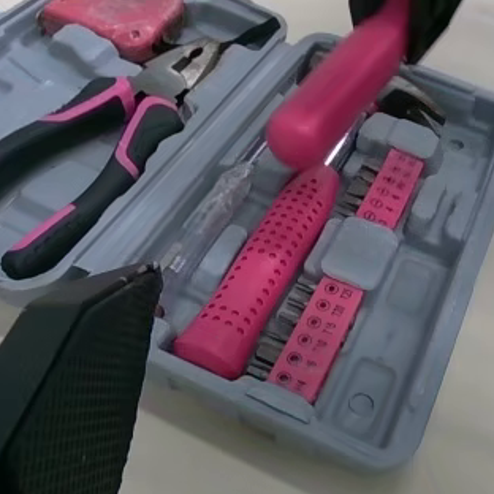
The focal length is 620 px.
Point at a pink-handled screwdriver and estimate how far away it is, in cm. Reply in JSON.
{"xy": [339, 102], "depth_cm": 19.1}
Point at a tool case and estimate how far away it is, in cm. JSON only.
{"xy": [434, 371], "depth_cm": 19.7}
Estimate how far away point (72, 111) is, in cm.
25.1
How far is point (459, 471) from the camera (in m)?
0.192
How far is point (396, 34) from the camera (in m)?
0.213
